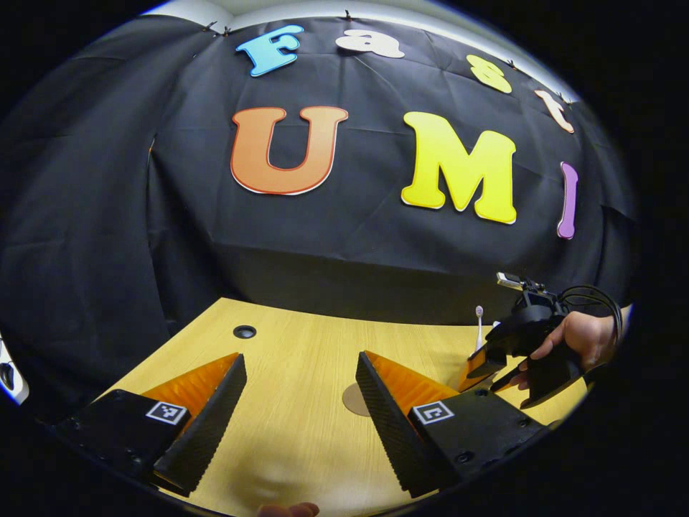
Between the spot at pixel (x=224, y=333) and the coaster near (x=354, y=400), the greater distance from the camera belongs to the spot at pixel (x=224, y=333).
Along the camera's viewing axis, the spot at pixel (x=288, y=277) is 58 centimetres out.
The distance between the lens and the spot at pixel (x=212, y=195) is 50 centimetres.
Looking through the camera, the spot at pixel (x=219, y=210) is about 52 centimetres away.
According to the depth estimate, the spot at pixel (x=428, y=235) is 57 centimetres from the camera.
